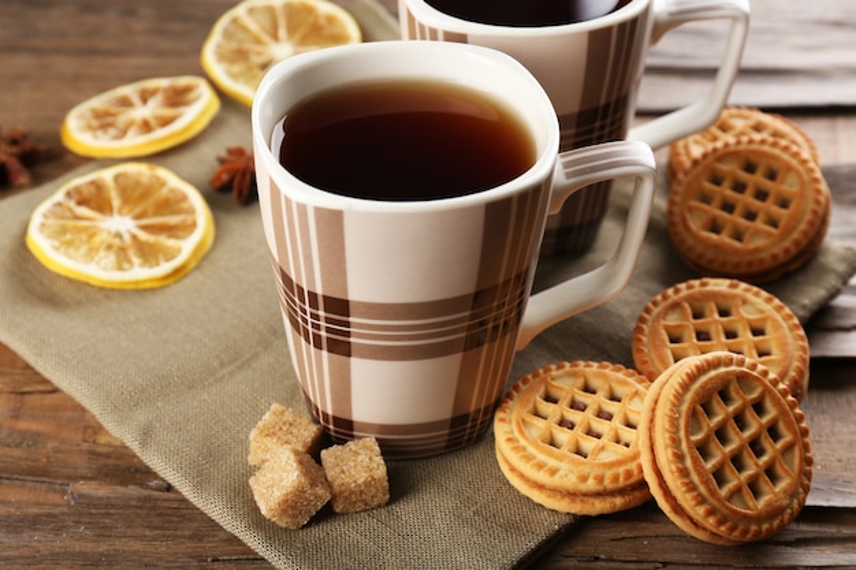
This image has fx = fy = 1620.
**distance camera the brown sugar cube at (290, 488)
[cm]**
42.8 centimetres.

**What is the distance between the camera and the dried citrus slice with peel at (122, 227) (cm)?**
52.4 centimetres.

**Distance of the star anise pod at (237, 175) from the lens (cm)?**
55.1 centimetres.

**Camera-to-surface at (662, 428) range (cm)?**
42.3 centimetres.

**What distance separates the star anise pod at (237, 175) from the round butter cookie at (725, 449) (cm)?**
20.5 centimetres.

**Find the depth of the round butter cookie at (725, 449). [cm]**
43.0 centimetres.

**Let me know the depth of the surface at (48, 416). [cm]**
47.5 centimetres.

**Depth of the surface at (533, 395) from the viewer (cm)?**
45.6 centimetres.

